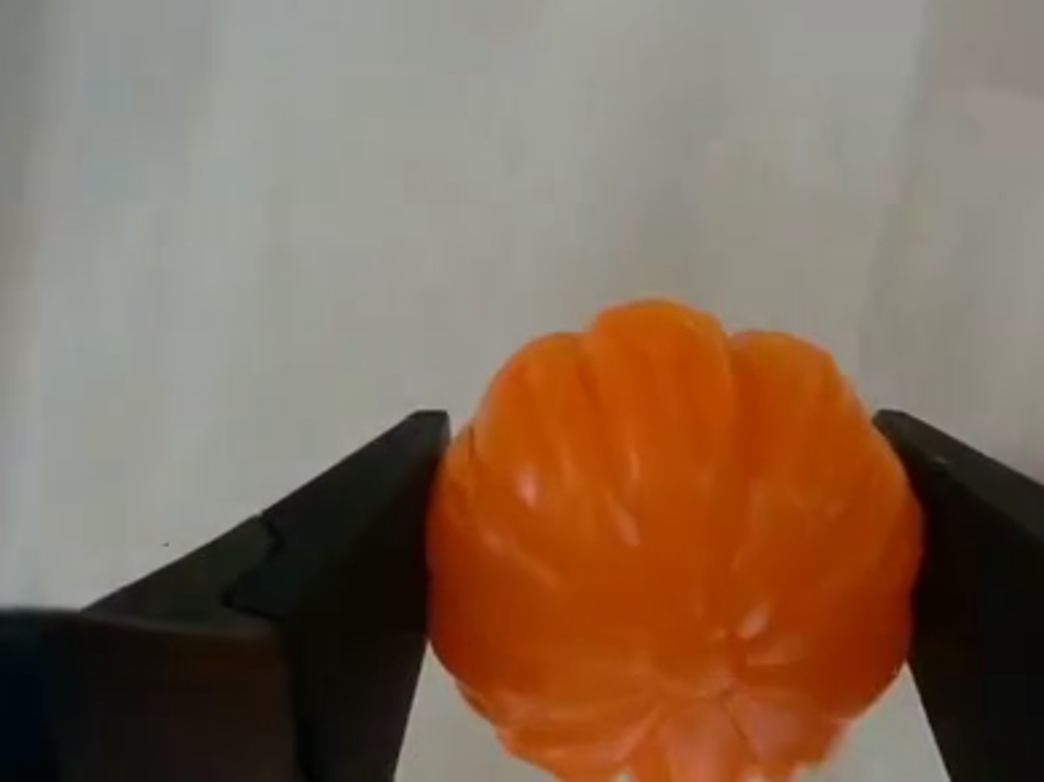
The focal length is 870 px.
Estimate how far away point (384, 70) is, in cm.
23.0
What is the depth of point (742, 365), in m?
0.084
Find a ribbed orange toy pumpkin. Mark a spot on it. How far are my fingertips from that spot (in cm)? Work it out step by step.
Where the fingertips would meet: at (642, 460), depth ≈ 11.0 cm
Ribbed orange toy pumpkin: at (675, 518), depth ≈ 7.5 cm
Forward = object depth − fingertip depth = 7.5 − 11.0 = -3.5 cm
Right of the fingertips ≈ 0.0 cm
Down from the fingertips ≈ -0.1 cm
Distance = √(forward² + right² + down²) = √((-3.5)² + 0.0² + (-0.1)²) = 3.5 cm
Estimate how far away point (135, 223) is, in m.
0.241
